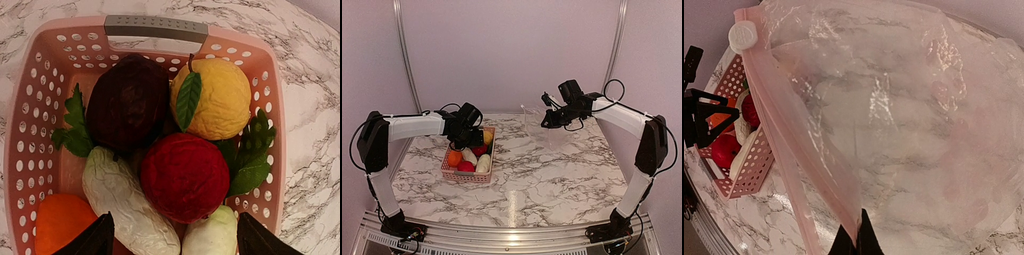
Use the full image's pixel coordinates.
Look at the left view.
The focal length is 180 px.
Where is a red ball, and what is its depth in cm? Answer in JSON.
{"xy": [183, 178], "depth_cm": 11.7}
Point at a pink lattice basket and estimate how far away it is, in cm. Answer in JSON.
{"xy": [32, 106], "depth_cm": 11.4}
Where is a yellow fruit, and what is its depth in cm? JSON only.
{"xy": [218, 98], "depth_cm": 12.4}
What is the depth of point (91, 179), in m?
0.128
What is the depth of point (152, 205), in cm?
12.7
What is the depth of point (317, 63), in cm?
25.5
